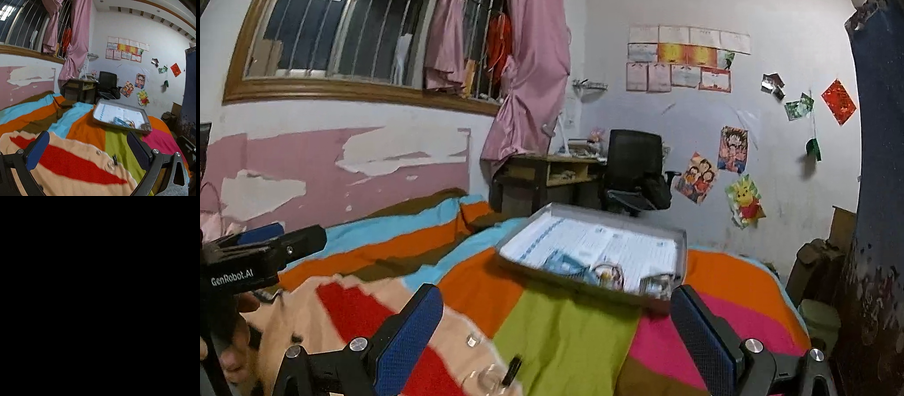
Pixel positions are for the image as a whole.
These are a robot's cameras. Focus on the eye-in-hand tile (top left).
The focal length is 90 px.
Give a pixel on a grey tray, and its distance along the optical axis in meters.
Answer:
[101, 122], 0.464 meters

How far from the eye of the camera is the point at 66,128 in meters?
0.472

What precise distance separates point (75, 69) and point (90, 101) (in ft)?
3.620

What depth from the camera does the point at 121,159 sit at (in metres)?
0.320

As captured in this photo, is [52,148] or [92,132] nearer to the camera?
[52,148]

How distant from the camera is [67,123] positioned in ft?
1.683

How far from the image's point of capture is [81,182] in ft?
0.616

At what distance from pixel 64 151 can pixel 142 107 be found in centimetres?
235.1

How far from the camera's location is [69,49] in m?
1.375

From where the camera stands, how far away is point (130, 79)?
7.360 feet

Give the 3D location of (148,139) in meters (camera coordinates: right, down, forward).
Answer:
(0.293, 0.223, 0.427)

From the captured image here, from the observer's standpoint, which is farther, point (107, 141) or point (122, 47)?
point (122, 47)

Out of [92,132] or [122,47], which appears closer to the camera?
[92,132]

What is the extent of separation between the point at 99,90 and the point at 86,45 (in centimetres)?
103.9

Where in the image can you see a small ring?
(98, 152)

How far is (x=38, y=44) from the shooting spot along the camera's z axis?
30.10 inches

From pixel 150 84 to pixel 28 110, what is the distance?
251.6cm

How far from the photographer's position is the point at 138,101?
88.95 inches

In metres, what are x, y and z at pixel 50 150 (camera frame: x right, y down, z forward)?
(-0.181, 0.201, 0.283)
